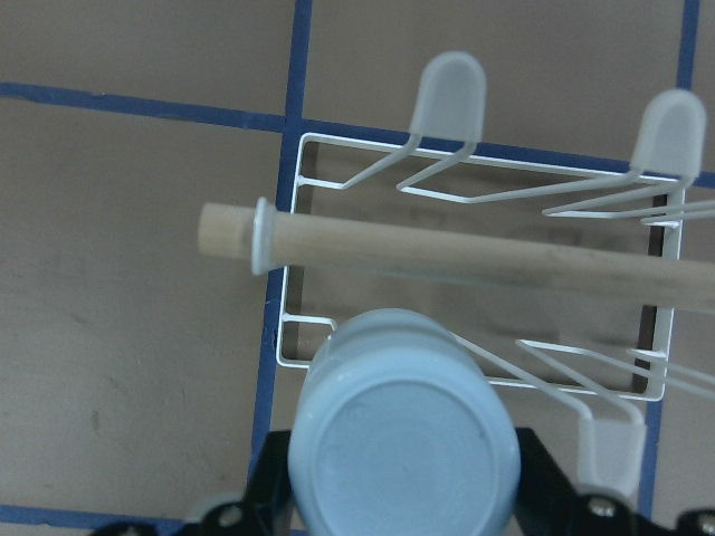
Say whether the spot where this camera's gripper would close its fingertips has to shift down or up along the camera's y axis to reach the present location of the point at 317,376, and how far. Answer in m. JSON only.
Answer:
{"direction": "up", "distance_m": 0.028}

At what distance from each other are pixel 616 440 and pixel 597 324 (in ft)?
0.573

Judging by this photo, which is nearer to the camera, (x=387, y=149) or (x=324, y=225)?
(x=324, y=225)

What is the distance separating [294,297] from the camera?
302 millimetres

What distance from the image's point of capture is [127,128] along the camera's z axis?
29.5cm

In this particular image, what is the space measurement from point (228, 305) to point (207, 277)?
0.020 metres

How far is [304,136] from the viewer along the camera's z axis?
0.961 feet

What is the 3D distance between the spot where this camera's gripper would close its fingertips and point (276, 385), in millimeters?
154

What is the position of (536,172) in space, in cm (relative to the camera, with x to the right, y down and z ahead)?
(10.6, -5.7, 31.1)

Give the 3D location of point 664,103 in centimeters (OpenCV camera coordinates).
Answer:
(8.9, -4.8, 15.2)

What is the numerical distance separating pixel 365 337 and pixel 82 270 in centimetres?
21.3

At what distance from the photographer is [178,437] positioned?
29.8 centimetres

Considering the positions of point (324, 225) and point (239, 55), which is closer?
point (324, 225)

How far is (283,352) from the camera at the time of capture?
11.87 inches

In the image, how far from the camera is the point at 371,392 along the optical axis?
5.26 inches

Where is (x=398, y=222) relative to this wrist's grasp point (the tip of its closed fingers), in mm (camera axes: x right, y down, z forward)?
(11, -84, 145)

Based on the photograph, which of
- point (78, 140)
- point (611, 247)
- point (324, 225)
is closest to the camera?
point (324, 225)

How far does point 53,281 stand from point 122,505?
0.438 ft

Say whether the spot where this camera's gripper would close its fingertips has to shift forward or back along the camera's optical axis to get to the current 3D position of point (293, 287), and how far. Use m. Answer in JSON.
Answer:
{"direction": "forward", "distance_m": 0.142}

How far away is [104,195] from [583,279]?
26.2cm

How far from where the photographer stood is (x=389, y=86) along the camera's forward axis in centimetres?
30.5

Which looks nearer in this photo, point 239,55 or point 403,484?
point 403,484

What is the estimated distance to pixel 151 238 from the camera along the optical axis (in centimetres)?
29.7

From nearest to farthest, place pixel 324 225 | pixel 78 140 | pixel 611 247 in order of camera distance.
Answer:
pixel 324 225 < pixel 78 140 < pixel 611 247

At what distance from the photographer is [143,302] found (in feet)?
0.973

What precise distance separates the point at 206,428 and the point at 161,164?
15.3 cm

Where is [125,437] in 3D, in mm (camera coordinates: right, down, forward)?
(-134, 97, 296)
